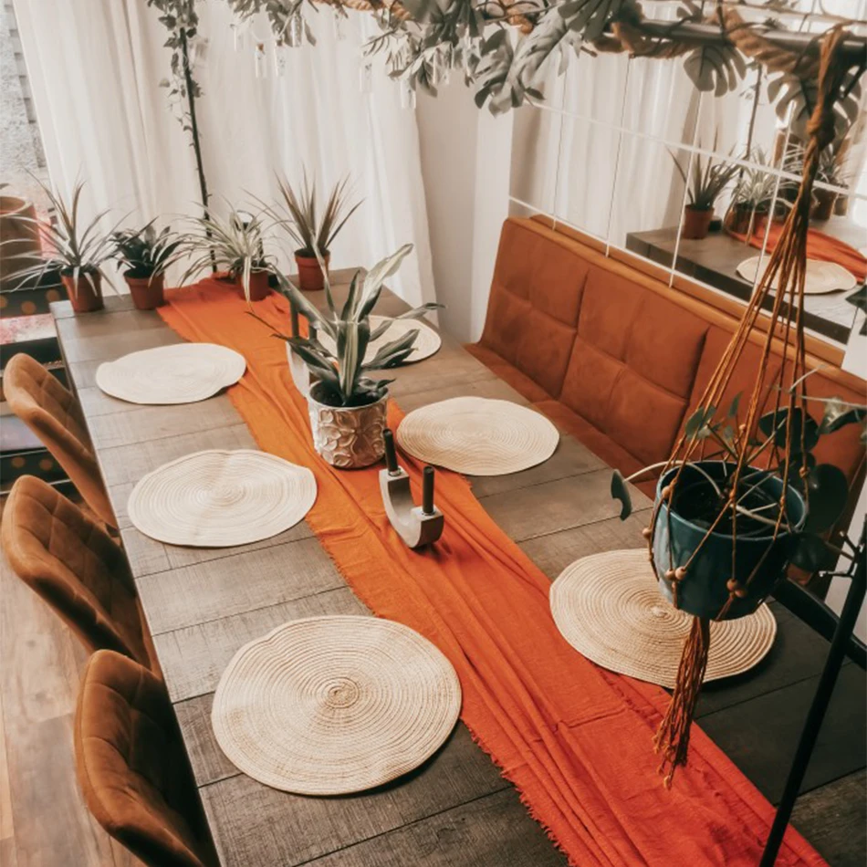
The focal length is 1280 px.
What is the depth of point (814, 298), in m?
2.424
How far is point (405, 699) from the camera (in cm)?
164.3
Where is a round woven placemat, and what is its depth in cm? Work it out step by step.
Location: (335, 705)
Edge pixels: (211, 721), (459, 688)
Span in pixels = √((459 − 211)² + (721 − 688)²) = 250 px
Physical span ≈ 31.9 cm
Depth = focal length × physical span ÷ span in pixels = 1280 × 31.9 ÷ 250 = 163.3 cm
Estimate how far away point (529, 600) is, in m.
1.832
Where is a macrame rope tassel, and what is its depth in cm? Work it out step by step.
Location: (683, 701)
Edge pixels: (666, 785), (705, 617)
Span in pixels = √((705 − 666)² + (785 − 617)²) = 172 px
Physical span ≈ 19.2 cm
Depth = focal length × physical span ÷ span in pixels = 1280 × 19.2 ÷ 172 = 142.9 cm
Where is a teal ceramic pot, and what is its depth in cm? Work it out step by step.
Location: (719, 552)
Edge pixels: (657, 569), (801, 527)
Span in pixels = √((801 − 657)² + (569 − 527)²) = 150 px
Physical span ≈ 15.6 cm
Depth = focal length × physical span ÷ span in pixels = 1280 × 15.6 ÷ 150 = 133.1 cm
